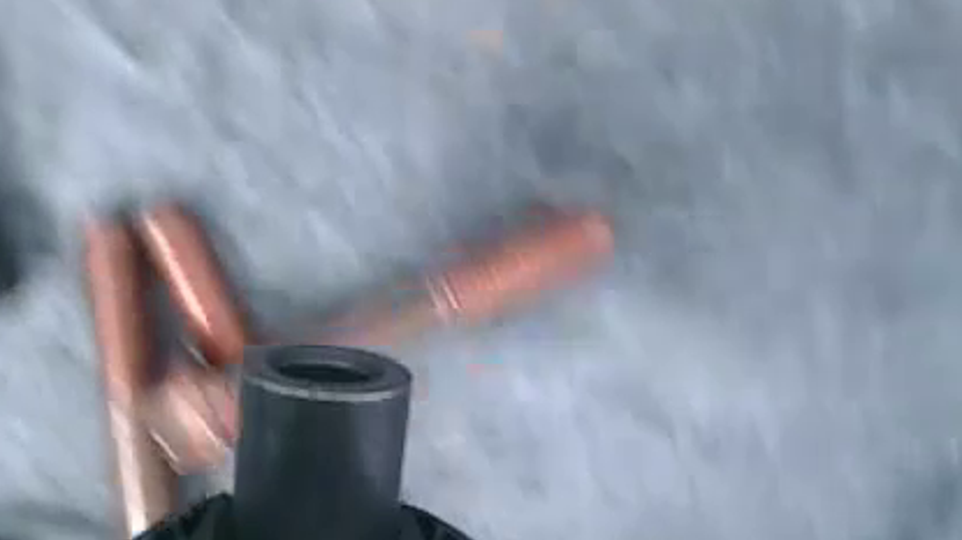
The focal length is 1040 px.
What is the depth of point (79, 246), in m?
0.17
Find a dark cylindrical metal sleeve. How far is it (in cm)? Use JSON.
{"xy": [316, 504], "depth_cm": 11.1}
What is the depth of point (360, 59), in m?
0.16
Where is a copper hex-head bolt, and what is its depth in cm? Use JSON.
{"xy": [543, 258], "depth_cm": 16.0}
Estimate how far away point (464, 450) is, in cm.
17.8
